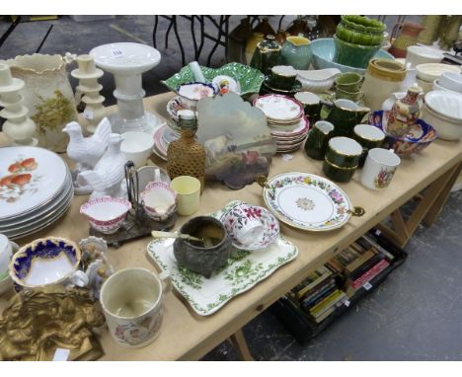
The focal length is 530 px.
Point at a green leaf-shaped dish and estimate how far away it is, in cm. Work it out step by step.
Pixel: (229, 69)
Edge pixels: (161, 81), (264, 77)
Apparent size = sqrt((264 - 161)^2 + (81 - 77)^2) = 103 px
Real size ≈ 24.5 cm
Depth = focal length * real size / apparent size = 530 * 24.5 / 103 = 126.1 cm
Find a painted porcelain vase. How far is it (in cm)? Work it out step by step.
Pixel: (46, 97)
Edge pixels: (35, 53), (62, 151)
Apparent size = sqrt((62 - 35)^2 + (151 - 53)^2) = 102 px
Real size ≈ 19.3 cm
Depth = focal length * real size / apparent size = 530 * 19.3 / 102 = 100.3 cm
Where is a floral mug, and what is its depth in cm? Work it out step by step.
Pixel: (134, 305)
Edge pixels: (127, 346), (140, 268)
Apparent size = sqrt((140 - 127)^2 + (346 - 268)^2) = 79 px
Real size ≈ 12.0 cm
Depth = focal length * real size / apparent size = 530 * 12.0 / 79 = 80.5 cm
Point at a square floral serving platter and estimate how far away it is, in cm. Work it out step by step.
Pixel: (228, 275)
Edge pixels: (171, 277), (297, 254)
Apparent size = sqrt((297 - 171)^2 + (277 - 254)^2) = 128 px
Real size ≈ 21.4 cm
Depth = focal length * real size / apparent size = 530 * 21.4 / 128 = 88.6 cm
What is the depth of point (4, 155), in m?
0.97
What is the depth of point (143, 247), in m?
0.92
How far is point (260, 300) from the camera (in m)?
0.88
